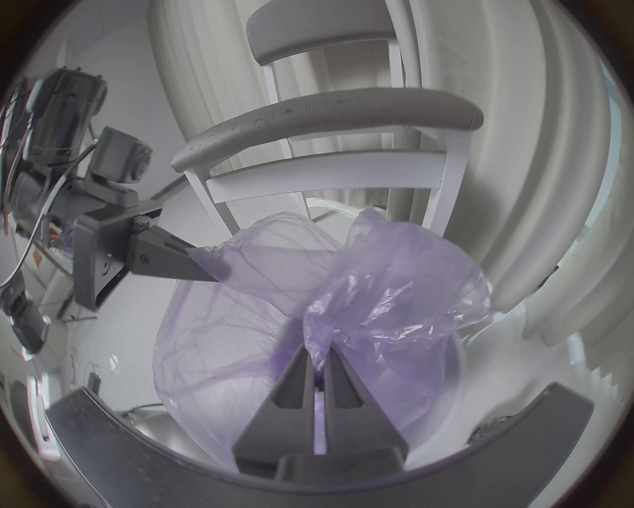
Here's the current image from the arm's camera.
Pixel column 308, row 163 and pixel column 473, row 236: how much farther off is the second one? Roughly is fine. 0.16 meters.
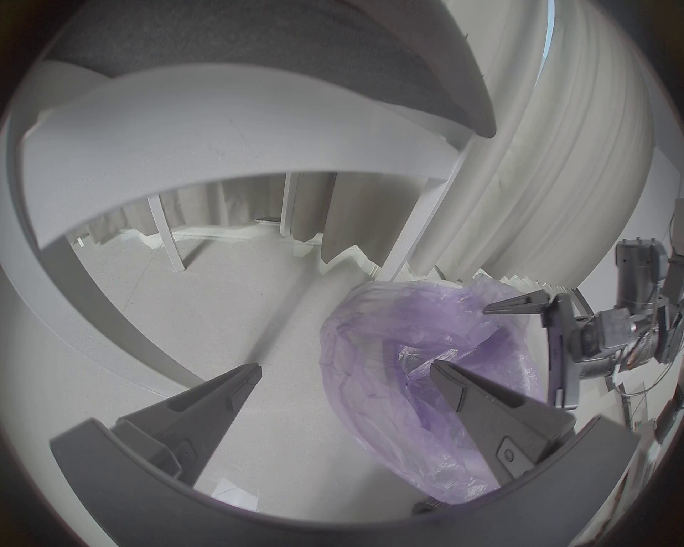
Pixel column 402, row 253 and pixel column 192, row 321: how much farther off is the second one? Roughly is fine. 0.04 meters.
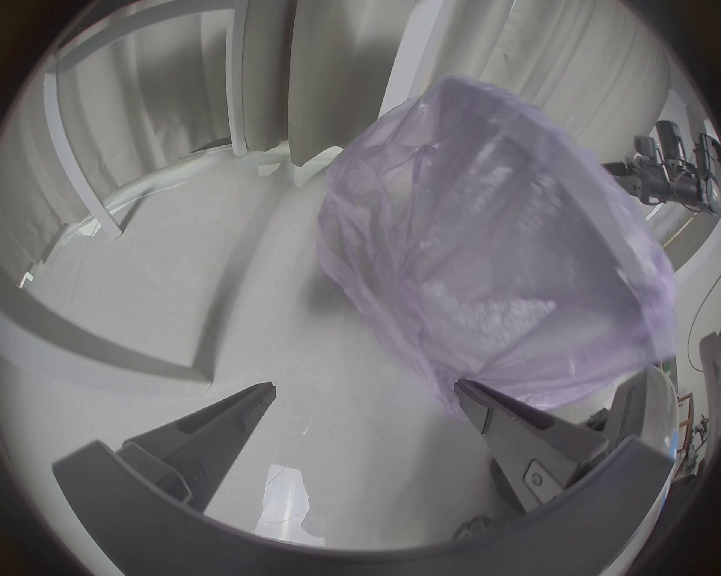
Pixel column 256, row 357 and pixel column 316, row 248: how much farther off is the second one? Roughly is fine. 0.09 meters.
